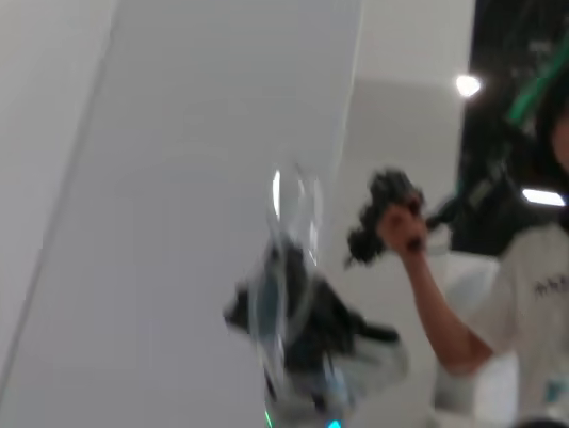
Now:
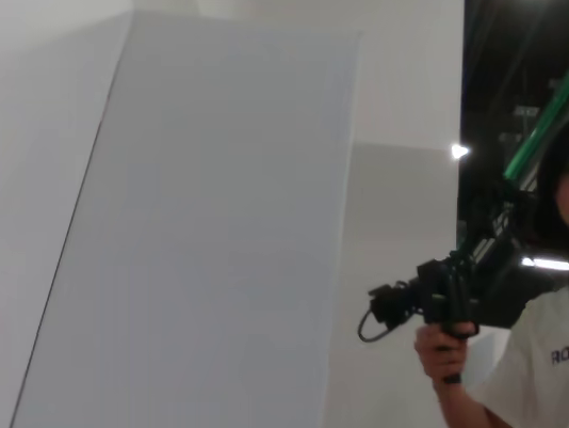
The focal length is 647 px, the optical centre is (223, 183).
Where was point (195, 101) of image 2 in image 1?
[195, 38]
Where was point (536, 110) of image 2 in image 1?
[550, 45]
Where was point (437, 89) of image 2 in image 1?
[446, 23]
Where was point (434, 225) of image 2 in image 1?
[434, 162]
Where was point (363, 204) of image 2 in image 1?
[366, 140]
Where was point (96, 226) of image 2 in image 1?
[97, 161]
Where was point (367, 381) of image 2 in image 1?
[361, 310]
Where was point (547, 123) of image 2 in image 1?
[559, 59]
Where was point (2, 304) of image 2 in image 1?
[7, 233]
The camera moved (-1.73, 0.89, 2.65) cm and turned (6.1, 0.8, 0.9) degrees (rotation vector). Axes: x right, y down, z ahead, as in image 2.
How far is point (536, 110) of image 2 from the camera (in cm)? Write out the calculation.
In image 1: (550, 45)
Lens distortion: small
With the camera's turn undone = (550, 45) rotated by (-6.1, -0.8, -0.9) degrees = (532, 111)
Parallax in x = 532 - 536 = -4 px, too small to triangulate
Depth ≈ 437.7 cm
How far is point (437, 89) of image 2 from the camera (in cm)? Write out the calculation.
In image 1: (446, 23)
Lens distortion: small
With the camera's turn undone = (446, 23) rotated by (-6.1, -0.8, -0.9) degrees = (430, 92)
Parallax in x = 430 - 437 = -7 px, too small to triangulate
Depth ≈ 213.9 cm
